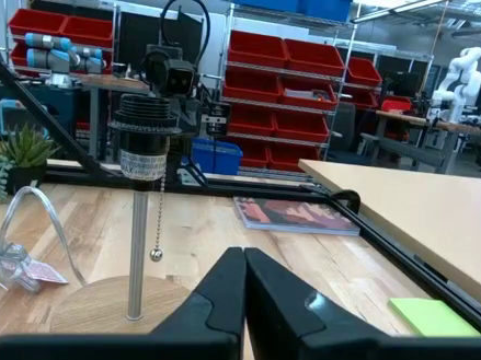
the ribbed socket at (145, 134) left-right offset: 0.055 metres left
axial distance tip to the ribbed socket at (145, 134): 0.145 metres
